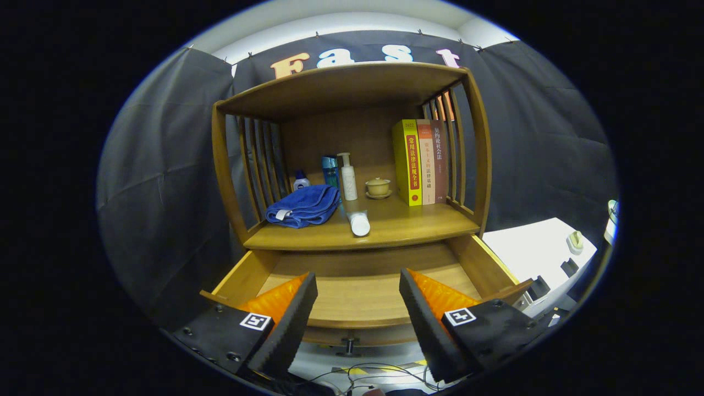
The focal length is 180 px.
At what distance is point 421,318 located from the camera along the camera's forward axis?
7.7 centimetres

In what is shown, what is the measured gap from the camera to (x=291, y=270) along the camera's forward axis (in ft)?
1.448

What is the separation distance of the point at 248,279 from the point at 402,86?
0.656m

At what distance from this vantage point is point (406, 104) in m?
0.505

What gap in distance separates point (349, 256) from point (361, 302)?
7.32 inches

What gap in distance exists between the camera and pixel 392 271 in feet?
1.344

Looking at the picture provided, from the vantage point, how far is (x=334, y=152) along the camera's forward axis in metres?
0.609

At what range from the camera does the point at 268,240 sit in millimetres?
371

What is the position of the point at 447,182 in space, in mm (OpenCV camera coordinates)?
(262, -59, 465)

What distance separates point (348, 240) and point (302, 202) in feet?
0.610

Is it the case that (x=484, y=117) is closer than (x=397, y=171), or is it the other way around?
(x=484, y=117)

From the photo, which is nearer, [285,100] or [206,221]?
[285,100]

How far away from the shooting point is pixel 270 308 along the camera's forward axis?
3.20 inches

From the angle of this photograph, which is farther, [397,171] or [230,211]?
[397,171]

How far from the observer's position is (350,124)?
1.884 ft

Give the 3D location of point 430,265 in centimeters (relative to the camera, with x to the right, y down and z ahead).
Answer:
(19.0, 19.4, 40.2)

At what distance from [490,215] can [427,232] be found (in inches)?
40.99

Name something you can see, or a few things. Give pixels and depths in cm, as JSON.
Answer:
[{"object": "towel", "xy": [304, 205], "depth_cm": 44.5}, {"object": "pulled-out drawer", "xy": [360, 291], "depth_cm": 35.9}]
